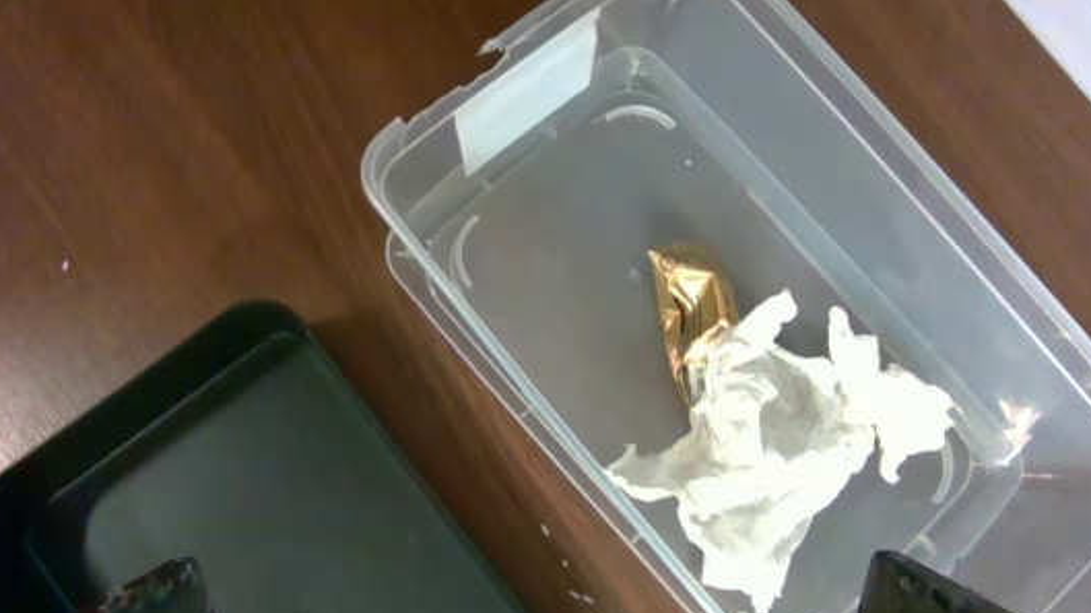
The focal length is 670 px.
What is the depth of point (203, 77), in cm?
36.2
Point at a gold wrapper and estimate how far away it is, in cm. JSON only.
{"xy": [693, 292], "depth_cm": 33.1}
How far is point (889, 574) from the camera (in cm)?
8.9
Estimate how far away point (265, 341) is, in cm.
34.1
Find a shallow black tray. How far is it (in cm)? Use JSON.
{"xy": [236, 467], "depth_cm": 33.6}
